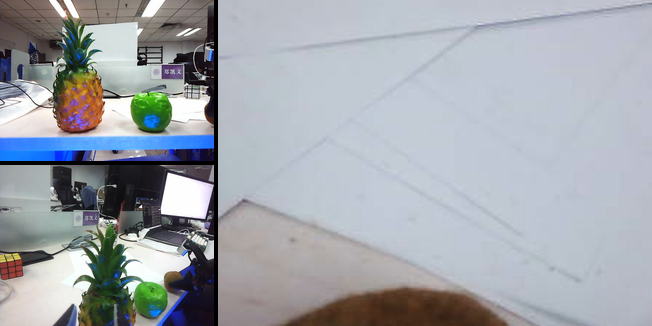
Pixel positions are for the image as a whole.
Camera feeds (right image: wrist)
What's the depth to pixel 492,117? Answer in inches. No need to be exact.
7in
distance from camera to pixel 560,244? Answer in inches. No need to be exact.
6in
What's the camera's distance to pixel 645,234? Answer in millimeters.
158mm
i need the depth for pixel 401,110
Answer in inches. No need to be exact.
7in
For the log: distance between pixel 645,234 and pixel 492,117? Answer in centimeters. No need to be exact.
5cm
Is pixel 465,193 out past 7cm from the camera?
yes
